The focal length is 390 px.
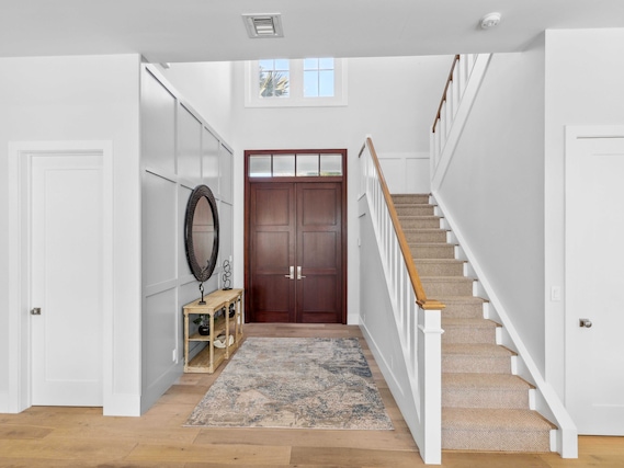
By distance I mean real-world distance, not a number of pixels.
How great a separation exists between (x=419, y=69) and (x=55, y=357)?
6.29m

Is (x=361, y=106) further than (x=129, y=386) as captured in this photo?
Yes

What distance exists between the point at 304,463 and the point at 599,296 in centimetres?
228

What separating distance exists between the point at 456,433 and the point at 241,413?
1.56 meters

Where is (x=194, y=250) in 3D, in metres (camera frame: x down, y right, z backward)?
(0.18, -1.28, -4.20)

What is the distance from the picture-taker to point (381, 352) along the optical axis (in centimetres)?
404

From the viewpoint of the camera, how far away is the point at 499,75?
3.40 metres

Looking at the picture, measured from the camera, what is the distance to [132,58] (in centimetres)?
297

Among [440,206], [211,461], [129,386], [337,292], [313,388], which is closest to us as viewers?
[211,461]

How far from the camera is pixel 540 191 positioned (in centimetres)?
280

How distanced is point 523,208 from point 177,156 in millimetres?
3044

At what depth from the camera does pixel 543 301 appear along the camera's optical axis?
9.07 feet

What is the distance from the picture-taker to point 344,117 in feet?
21.1

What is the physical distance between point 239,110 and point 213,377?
4352 millimetres

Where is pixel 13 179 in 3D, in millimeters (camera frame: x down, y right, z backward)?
(-429, -2333, -2968)

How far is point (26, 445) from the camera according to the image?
252 centimetres

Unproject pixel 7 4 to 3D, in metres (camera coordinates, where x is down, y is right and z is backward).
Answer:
(-1.37, -1.83, -2.27)

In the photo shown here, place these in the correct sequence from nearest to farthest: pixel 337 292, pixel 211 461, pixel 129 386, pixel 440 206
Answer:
1. pixel 211 461
2. pixel 129 386
3. pixel 440 206
4. pixel 337 292

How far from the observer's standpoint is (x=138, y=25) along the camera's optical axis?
2543 millimetres

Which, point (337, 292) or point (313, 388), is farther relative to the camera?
point (337, 292)

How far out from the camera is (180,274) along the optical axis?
3875 mm

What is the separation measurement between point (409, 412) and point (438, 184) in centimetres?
315
